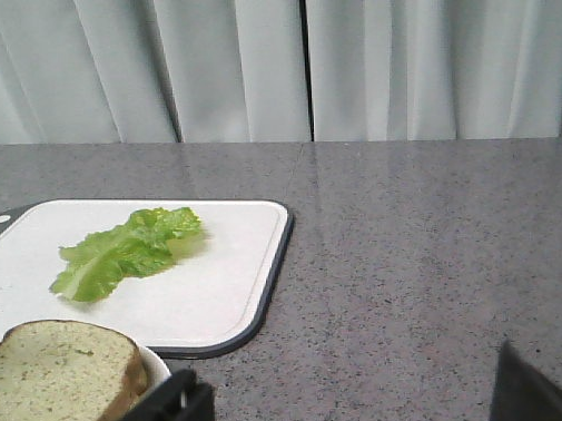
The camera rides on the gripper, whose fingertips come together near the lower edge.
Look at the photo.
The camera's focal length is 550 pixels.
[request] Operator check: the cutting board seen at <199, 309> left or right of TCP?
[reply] left
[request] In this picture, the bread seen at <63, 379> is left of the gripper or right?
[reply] left
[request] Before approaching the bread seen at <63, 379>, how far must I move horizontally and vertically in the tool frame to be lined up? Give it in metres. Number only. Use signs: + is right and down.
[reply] [-0.180, 0.128]
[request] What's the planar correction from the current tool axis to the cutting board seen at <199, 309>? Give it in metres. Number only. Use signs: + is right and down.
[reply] [-0.124, 0.137]
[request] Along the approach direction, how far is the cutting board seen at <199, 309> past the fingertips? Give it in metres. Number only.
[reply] 0.323
